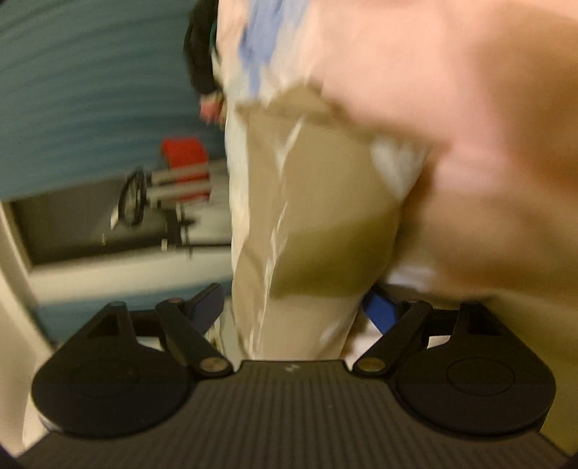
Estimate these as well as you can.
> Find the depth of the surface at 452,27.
Close to 0.062 m.
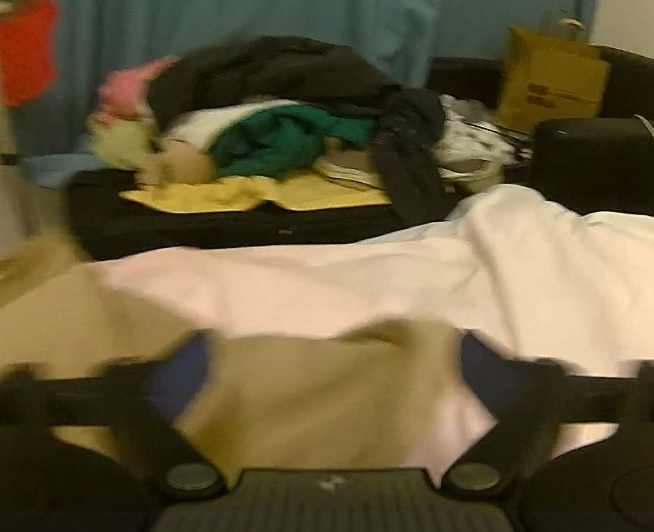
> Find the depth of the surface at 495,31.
Close to 1.260 m.
